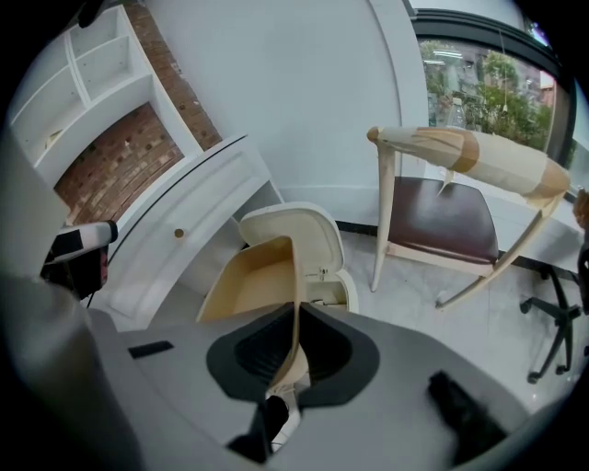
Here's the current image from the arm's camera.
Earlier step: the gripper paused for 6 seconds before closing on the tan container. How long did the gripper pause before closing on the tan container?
6 seconds
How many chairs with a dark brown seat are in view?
There is one chair with a dark brown seat.
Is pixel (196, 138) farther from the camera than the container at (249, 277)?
yes
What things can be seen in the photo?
In view are a wooden chair with a dark seat, a tan open container, a cream bin with its lid open, a white cabinet with shelves, a window with plants outside, and part of a black wheeled chair base.
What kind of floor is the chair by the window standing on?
A pale, shiny tiled floor
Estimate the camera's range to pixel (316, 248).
around 0.293 m
